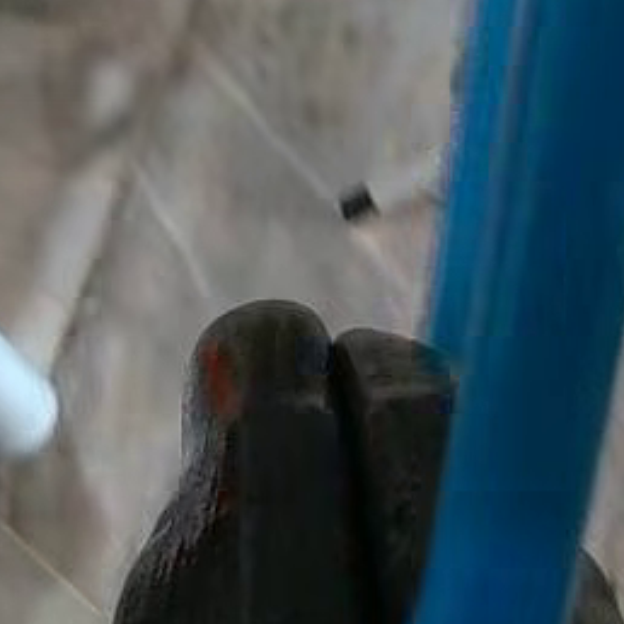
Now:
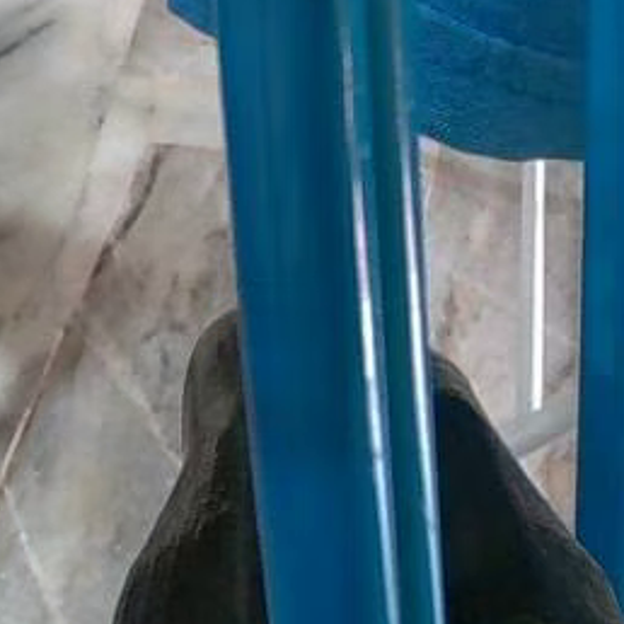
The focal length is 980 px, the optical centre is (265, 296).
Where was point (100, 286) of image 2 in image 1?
[199, 16]
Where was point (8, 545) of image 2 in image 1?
[144, 208]
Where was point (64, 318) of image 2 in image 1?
[170, 41]
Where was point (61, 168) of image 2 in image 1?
out of view
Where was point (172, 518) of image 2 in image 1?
on the gripper
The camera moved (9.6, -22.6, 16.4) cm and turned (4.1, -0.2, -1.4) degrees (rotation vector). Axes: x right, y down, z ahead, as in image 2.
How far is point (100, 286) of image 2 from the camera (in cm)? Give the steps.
Match in image 1: (199, 16)
Lens distortion: small
Corrected for the turn = (199, 16) rotated by (-4.1, 0.2, 1.4) degrees = (209, 89)
Disparity in y = 89 - 286 = -197 px
Pixels from centre = 89 - 296 = -207 px
Depth = (focal length * move down - pixels from centre * move ahead) / disparity = (980 * (-22.6) - (-207) * 16.4) / (-197) = (-22148 - (-3394.8)) / (-197) = -18753.2 / (-197) = 95.2 cm
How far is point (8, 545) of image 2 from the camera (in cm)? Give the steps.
Match in image 1: (144, 208)
Lens distortion: small
Corrected for the turn = (144, 208) rotated by (-4.1, 0.2, 1.4) degrees = (149, 276)
Disparity in y = 276 - 545 = -269 px
Pixels from centre = 276 - 296 = -20 px
Depth = (focal length * move down - pixels from centre * move ahead) / disparity = (980 * (-22.6) - (-20) * 16.4) / (-269) = (-22148 - (-328)) / (-269) = -21820 / (-269) = 81.1 cm
